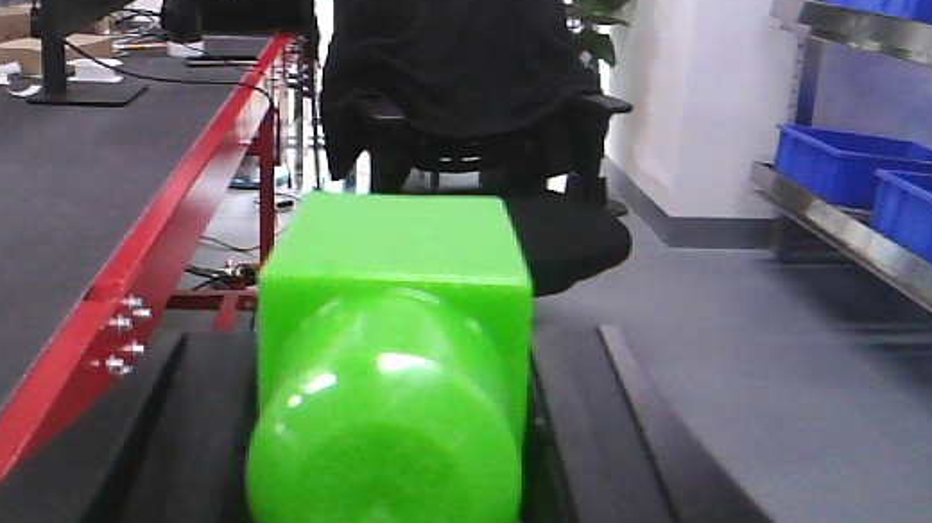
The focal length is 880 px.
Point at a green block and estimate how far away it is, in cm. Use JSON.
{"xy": [386, 479], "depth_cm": 8.4}
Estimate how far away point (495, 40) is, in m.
2.290
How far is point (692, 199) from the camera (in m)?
3.657
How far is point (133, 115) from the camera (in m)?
1.584
